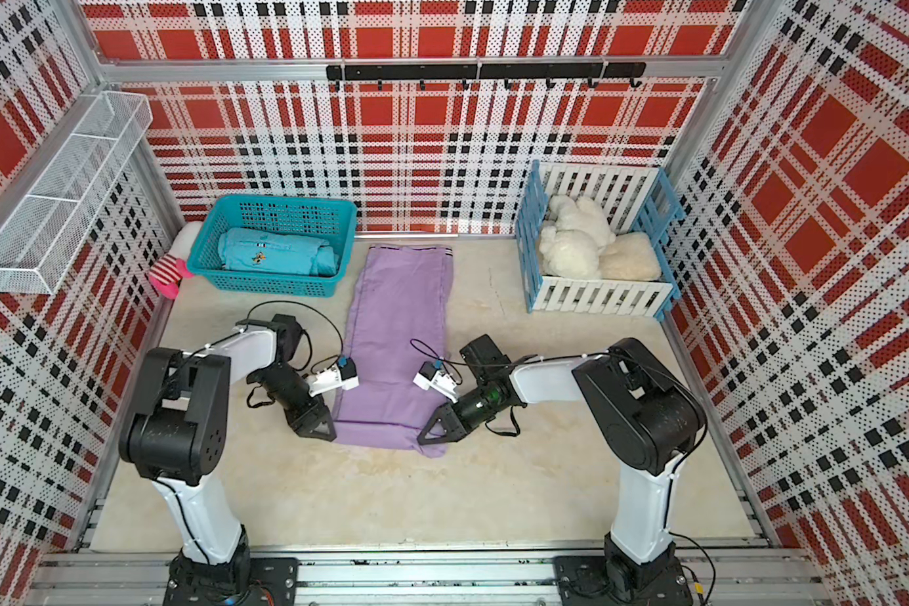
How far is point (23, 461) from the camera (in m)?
0.742
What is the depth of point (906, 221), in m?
0.622
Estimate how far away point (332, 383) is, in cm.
84.8
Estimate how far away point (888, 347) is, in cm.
64.7
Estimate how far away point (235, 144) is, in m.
1.080
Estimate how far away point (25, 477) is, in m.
0.744
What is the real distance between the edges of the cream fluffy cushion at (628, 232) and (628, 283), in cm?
13.8
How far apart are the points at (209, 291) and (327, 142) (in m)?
0.445
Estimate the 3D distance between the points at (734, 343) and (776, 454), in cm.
20.5
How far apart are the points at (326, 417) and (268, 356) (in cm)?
19.0
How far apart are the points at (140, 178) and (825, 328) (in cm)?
131.1
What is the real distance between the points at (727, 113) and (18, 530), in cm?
144.7
